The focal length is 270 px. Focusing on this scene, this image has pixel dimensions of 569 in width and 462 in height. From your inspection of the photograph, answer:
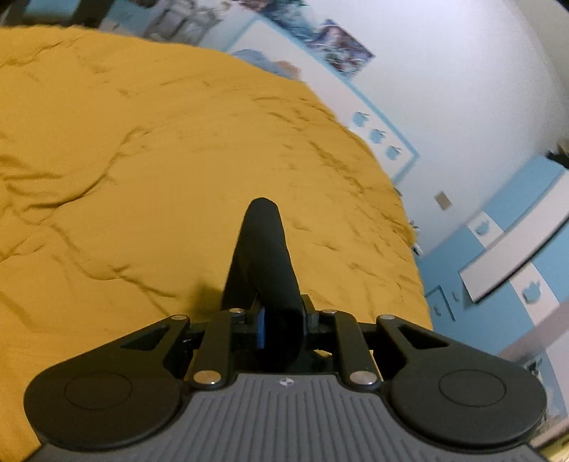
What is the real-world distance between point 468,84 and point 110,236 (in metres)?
2.18

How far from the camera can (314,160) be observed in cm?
104.6

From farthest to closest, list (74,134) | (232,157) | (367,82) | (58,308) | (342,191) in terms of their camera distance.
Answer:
1. (367,82)
2. (342,191)
3. (232,157)
4. (74,134)
5. (58,308)

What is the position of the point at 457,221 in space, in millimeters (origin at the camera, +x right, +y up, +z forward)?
(1444, 126, 1887)

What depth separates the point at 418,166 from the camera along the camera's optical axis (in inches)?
68.51

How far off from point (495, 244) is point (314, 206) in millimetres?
1597

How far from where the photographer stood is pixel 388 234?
1077 mm

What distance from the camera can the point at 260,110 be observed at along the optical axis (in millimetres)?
1006

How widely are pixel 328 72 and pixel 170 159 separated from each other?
5.006 feet

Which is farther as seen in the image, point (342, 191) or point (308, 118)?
point (308, 118)

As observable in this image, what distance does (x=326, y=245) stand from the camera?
0.61 m

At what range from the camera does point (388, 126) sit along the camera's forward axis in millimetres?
1619

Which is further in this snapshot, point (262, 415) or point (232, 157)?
point (232, 157)

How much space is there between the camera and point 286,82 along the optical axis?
1234 millimetres

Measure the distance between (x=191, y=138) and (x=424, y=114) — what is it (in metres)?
1.70

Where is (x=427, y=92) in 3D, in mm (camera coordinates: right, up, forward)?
(1003, 1008, 1469)

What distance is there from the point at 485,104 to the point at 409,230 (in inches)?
49.94

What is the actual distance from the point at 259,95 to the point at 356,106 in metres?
0.85

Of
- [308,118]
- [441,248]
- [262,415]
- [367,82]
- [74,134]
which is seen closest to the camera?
[262,415]

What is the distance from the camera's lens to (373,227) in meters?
0.99

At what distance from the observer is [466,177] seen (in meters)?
1.70

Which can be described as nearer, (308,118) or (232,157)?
(232,157)

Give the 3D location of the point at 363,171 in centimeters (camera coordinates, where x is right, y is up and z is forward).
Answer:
(40.4, 32.9, 128.3)
